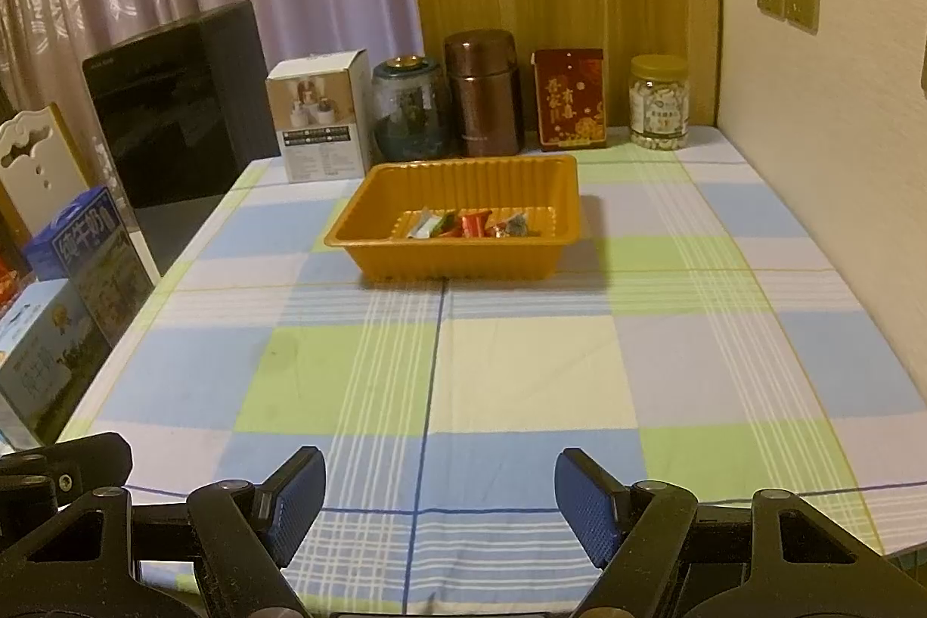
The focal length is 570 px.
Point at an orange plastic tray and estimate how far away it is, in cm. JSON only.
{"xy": [385, 207], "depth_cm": 73.5}
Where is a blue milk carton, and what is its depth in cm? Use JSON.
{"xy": [35, 364], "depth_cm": 81.0}
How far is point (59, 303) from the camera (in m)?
0.882
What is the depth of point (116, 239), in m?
1.070
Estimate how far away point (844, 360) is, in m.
0.447
